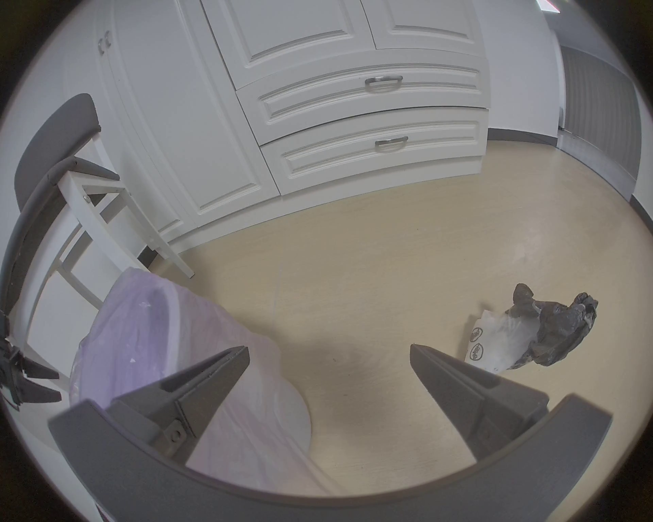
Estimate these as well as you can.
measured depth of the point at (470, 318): 0.239m
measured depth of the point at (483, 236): 0.337m
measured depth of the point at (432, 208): 0.455m
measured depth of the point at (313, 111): 0.396m
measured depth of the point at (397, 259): 0.370m
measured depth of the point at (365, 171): 0.538m
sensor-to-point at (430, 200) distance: 0.484m
